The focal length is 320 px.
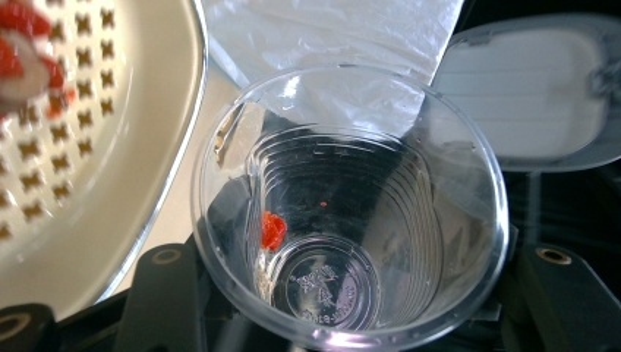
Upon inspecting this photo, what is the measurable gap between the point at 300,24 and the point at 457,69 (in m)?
0.245

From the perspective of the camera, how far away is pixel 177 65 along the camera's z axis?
0.138 metres

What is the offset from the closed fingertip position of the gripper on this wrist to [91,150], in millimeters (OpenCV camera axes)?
(-96, -17, 14)

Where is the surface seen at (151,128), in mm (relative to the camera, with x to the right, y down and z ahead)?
(-70, -21, 140)

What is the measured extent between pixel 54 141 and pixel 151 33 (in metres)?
0.056

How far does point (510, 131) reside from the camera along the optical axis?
33.9 centimetres

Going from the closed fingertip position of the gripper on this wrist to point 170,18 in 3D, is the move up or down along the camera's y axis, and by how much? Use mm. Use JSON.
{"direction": "up", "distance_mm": 70}

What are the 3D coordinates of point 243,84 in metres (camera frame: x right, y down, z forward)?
(-0.058, -0.080, 0.278)

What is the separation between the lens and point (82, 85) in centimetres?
11.6

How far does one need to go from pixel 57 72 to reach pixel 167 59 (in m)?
0.041

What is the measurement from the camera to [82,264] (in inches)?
4.72

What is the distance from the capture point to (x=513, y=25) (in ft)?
1.236

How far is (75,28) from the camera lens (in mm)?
107

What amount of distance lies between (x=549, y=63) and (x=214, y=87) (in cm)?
36.8

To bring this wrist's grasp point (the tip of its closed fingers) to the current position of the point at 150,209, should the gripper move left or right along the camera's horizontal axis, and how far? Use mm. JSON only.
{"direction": "left", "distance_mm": 77}

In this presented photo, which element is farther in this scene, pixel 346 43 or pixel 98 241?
pixel 346 43

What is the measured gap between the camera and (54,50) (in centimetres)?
10.3

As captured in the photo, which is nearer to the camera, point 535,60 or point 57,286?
point 57,286

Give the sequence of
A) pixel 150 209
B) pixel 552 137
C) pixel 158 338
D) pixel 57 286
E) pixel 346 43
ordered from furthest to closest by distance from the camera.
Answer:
pixel 552 137, pixel 346 43, pixel 150 209, pixel 57 286, pixel 158 338

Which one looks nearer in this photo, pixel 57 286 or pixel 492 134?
pixel 57 286

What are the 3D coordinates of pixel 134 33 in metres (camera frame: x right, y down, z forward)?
(-0.071, -0.058, 0.128)

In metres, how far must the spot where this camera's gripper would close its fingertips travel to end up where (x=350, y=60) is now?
0.143

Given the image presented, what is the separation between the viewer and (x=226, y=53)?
0.249m

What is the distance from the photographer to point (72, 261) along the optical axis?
0.120 meters

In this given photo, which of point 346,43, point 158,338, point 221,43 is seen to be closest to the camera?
point 158,338

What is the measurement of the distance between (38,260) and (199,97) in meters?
0.088

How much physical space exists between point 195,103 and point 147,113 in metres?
0.021
